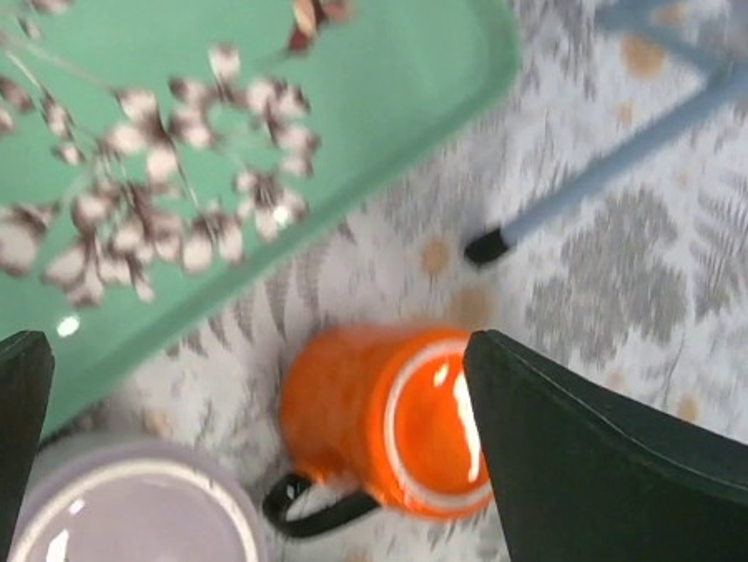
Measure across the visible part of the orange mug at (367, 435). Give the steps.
Physical span ≈ 8.4 cm
Opposite edges: (353, 325), (377, 505)
Span in the image = √((377 - 353)² + (505 - 325)²) = 182 px
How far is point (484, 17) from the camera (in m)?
0.435
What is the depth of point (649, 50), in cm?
50.0
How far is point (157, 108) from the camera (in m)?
0.352
